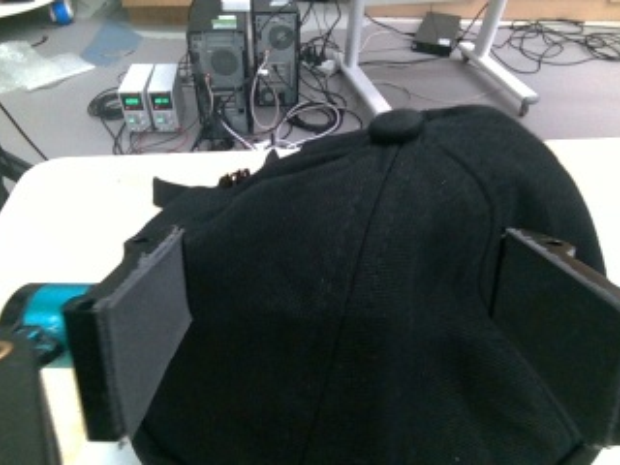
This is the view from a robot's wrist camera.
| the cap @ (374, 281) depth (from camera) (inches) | 3.9 |
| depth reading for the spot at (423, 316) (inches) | 4.4 |
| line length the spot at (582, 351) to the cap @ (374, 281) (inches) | 1.6 |
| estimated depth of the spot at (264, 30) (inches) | 52.4 |
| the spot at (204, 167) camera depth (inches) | 11.7 |
